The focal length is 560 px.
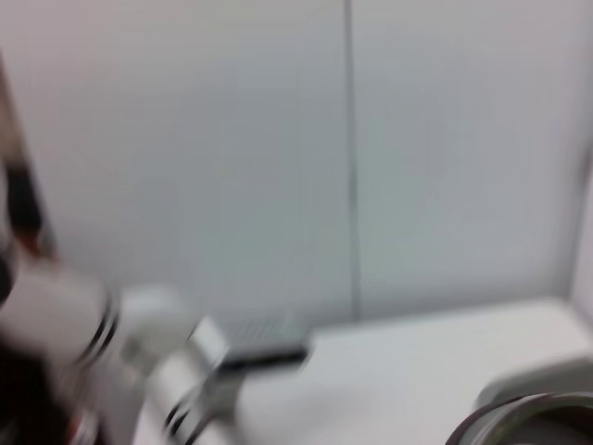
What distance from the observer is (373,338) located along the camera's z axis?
789 millimetres

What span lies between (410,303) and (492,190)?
0.681ft

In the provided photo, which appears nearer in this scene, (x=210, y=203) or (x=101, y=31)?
(x=101, y=31)

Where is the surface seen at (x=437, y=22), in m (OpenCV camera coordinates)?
(0.160, -0.238, 0.666)

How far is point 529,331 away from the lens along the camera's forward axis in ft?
2.54

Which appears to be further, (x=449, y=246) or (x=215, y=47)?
(x=449, y=246)

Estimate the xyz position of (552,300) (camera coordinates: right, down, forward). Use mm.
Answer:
(373, 113, 842)

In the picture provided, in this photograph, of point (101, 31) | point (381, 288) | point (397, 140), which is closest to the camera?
point (101, 31)

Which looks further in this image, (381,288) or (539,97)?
(381,288)

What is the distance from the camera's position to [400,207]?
0.78m

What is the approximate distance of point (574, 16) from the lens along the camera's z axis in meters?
0.67

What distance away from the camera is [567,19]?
2.204ft

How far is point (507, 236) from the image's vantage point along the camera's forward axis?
810mm

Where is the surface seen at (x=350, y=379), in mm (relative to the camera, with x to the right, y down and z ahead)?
(63, 198, 722)

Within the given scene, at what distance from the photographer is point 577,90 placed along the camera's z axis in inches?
28.10

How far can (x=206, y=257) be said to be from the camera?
0.77 m

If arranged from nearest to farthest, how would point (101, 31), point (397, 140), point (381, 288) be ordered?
point (101, 31) → point (397, 140) → point (381, 288)

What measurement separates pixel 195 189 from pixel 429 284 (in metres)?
0.37

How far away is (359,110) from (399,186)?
0.12 metres

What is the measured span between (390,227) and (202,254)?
10.46 inches

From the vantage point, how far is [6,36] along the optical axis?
638 millimetres

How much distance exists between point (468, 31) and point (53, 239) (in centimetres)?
58.3

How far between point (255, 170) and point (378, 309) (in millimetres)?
292
